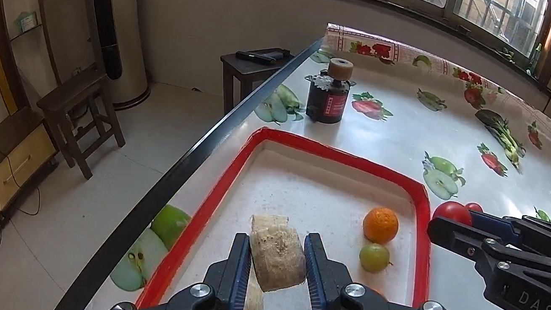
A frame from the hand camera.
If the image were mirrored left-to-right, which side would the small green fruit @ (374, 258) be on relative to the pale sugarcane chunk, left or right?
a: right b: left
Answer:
b
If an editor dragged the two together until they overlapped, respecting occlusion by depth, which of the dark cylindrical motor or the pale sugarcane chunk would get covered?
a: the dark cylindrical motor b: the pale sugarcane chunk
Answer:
a
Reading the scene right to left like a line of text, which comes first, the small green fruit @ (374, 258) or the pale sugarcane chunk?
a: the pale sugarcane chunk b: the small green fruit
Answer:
b
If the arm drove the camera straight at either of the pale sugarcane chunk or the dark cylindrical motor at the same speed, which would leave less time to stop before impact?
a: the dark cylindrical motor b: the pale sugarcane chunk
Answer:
b
